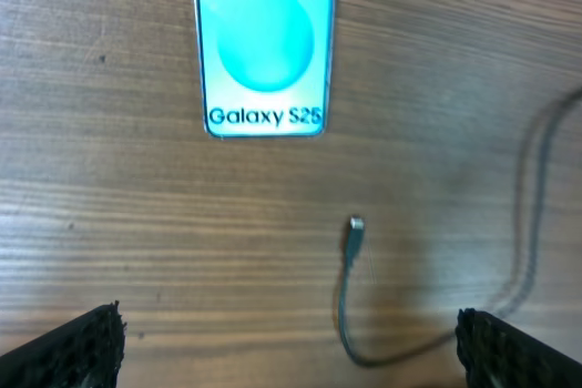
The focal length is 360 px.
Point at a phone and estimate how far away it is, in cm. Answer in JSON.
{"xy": [264, 37], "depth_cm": 18.6}
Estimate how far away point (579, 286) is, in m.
0.347
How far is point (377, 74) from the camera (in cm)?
21.6
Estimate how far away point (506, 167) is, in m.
0.266
